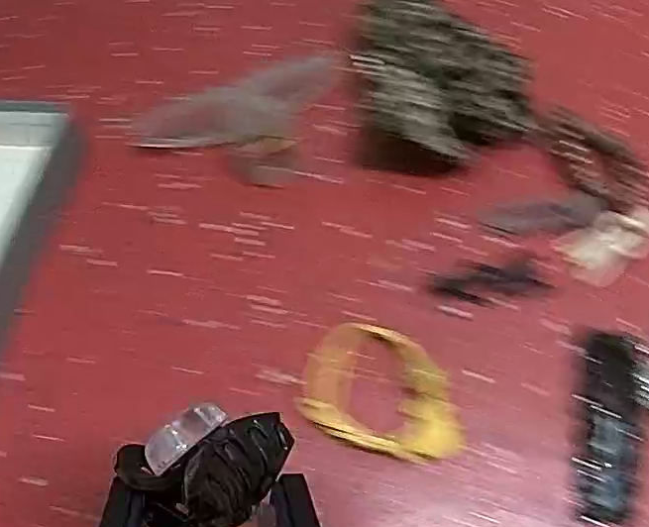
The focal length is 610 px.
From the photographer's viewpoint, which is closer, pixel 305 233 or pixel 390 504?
pixel 390 504

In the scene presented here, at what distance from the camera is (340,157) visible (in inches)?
11.60

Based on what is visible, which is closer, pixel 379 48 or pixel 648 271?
pixel 648 271

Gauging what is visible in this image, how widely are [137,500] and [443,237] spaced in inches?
7.90

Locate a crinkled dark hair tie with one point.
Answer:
[226,471]

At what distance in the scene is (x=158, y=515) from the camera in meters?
0.104

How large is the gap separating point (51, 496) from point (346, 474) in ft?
0.395

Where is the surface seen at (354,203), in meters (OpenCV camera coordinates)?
(0.014, -0.028, 0.281)

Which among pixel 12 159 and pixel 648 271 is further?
pixel 12 159

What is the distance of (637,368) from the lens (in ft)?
0.749

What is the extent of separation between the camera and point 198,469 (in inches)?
4.11

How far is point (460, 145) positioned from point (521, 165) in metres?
0.035

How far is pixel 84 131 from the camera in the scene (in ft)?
1.032

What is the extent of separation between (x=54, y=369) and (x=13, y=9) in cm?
30.3

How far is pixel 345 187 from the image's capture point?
28.5 centimetres

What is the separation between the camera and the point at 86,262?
10.71 inches

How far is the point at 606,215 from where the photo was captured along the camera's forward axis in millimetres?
267

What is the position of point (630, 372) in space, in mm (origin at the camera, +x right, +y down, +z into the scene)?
(128, 40, 227)
